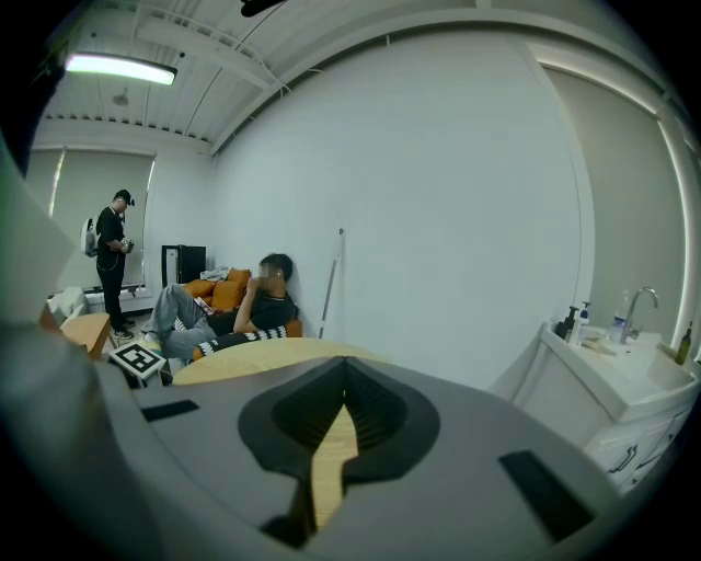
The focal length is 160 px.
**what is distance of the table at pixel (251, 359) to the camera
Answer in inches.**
14.8 in

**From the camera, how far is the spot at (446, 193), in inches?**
23.0 in

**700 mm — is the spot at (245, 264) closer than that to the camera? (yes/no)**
no

